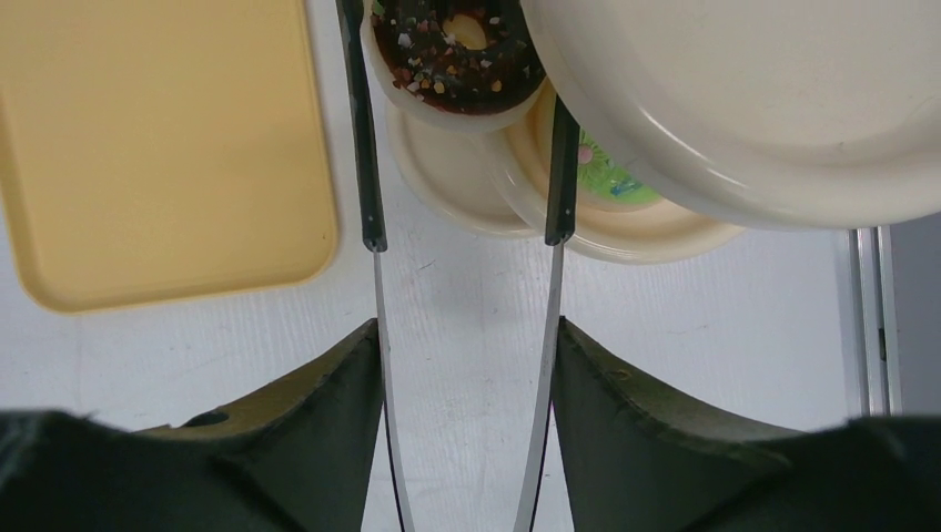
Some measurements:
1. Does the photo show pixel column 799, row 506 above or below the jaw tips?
Below
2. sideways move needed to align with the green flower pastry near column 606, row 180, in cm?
Right by 5.3 cm
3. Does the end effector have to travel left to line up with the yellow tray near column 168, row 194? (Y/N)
Y
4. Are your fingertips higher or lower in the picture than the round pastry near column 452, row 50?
Lower
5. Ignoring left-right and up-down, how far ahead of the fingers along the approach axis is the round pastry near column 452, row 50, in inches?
About 2.7 in
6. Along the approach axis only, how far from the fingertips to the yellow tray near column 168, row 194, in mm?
About 169 mm
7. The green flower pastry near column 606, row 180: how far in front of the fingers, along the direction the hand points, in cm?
About 6.2 cm
